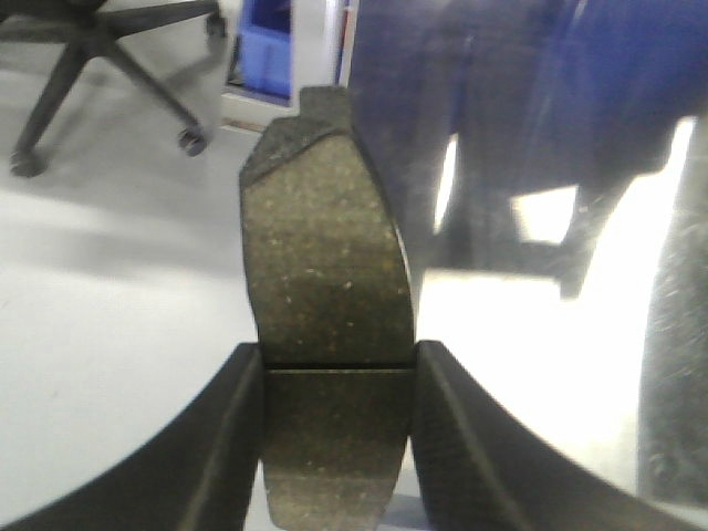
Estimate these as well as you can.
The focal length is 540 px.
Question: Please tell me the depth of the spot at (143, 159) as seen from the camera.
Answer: Looking through the camera, the spot at (143, 159) is about 51.8 inches away.

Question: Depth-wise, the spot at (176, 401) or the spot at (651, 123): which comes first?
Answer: When the spot at (176, 401) and the spot at (651, 123) are compared by distance to the camera, the closer is the spot at (651, 123).

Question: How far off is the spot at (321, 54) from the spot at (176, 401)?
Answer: As the crow flies, the spot at (176, 401) to the spot at (321, 54) is 29.8 inches.

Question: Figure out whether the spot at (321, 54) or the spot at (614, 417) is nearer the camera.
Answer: Looking at the spot at (614, 417) and the spot at (321, 54), the camera sits closer to the spot at (614, 417).

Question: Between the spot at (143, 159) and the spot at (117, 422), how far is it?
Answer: The spot at (117, 422) and the spot at (143, 159) are 23.6 inches apart.

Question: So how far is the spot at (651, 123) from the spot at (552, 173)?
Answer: The distance from the spot at (651, 123) to the spot at (552, 173) is 4.5 inches.

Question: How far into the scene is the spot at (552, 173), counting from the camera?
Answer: The distance from the camera to the spot at (552, 173) is 18.5 inches.

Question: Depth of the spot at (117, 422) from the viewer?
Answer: The depth at the spot at (117, 422) is 42.5 inches.

